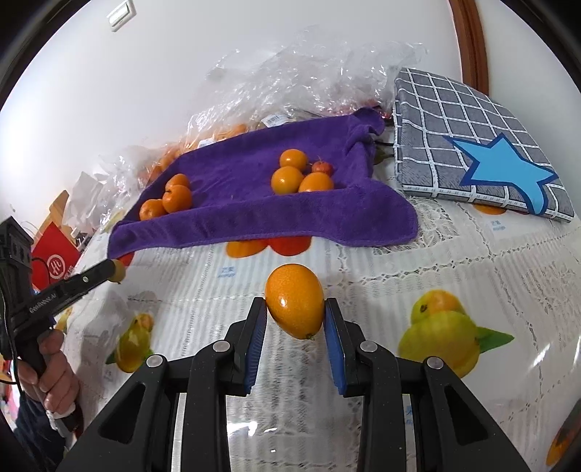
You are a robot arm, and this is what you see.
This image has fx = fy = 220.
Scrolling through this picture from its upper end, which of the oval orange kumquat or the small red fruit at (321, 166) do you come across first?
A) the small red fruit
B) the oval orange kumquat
A) the small red fruit

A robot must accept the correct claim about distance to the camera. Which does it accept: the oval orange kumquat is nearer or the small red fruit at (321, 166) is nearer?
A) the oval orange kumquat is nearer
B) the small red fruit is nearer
A) the oval orange kumquat is nearer

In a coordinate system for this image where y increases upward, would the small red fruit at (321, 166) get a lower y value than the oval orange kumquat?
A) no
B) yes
A) no

